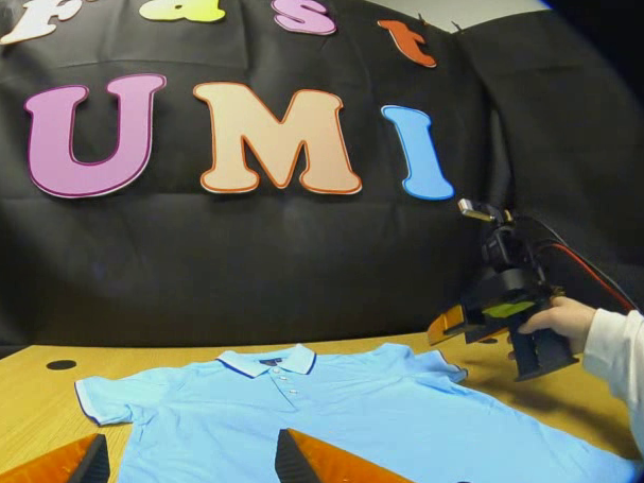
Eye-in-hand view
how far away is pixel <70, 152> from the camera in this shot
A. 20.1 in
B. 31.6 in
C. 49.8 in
A
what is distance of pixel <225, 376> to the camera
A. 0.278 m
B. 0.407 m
B
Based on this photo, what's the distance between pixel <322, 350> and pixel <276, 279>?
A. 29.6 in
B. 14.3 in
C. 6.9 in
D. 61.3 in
C
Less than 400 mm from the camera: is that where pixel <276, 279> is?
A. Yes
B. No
B
